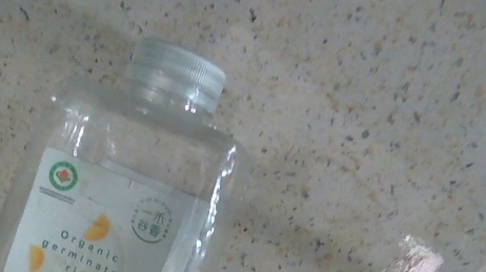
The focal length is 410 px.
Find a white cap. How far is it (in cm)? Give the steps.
Pixel: (161, 65)
Edges: (133, 56), (221, 89)
Apparent size = √((221 − 133)² + (89 − 56)²) = 94 px
Physical size ≈ 3.8 cm
Distance from the camera = focal length × physical size / apparent size = 410 × 3.8 / 94 = 16.6 cm
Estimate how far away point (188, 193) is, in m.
0.151
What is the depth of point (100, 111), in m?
0.158
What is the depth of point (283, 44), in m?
0.192
